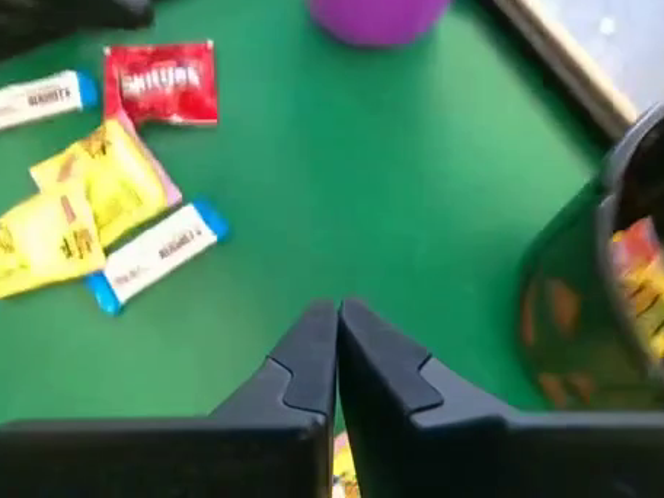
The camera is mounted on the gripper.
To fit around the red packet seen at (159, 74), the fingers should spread 0.082 meters.
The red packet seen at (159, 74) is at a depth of 0.352 meters.
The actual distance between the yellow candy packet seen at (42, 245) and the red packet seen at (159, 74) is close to 0.148 meters.
